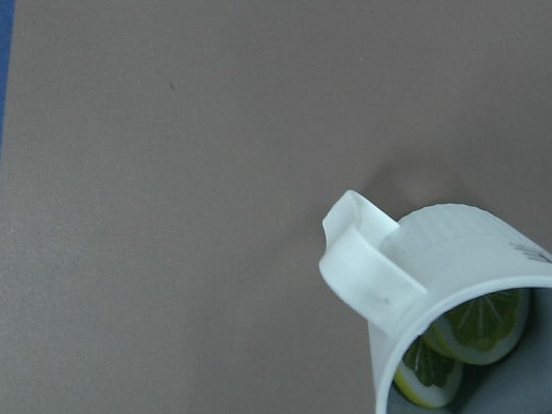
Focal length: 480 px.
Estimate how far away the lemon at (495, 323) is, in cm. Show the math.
Real span ≈ 4.0 cm
Edges: (438, 352), (528, 307)
Span in pixels = √((528 − 438)² + (352 − 307)²) = 101 px
Distance from the camera = focal length × real span / span in pixels = 480 × 4.0 / 101 = 19.0 cm
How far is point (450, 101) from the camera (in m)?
0.21
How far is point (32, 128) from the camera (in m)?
0.22
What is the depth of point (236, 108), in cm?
21.4
